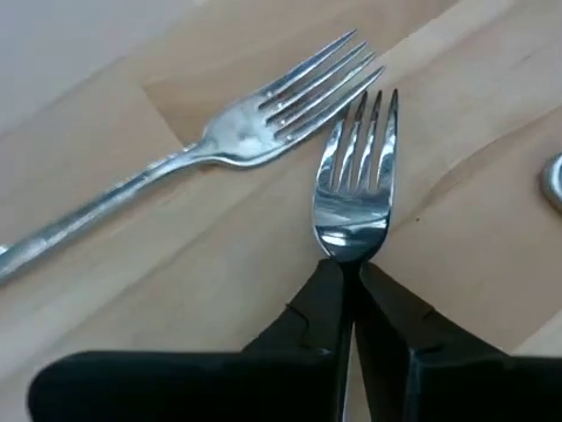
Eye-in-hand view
Let me know the depth of point (529, 41). Use cm. No need to be exact. Number only.
12
How big is the depth gap between point (8, 135) and point (372, 324) in cm? No need to be exact. Number only.
4
Tell me which of point (116, 367) and point (248, 83) sits nearer to the lens.
point (116, 367)
Which sits closer to the camera, point (385, 326) or the fork at pixel (357, 176), in this frame?
point (385, 326)
Guess how far point (166, 254) is from the lens. Use cm. No need to be exact. Number only.
11
I need the actual distance from the fork at pixel (357, 176) to point (166, 254), not the on-screen one. Use cm. No need to be exact. Number only.
6
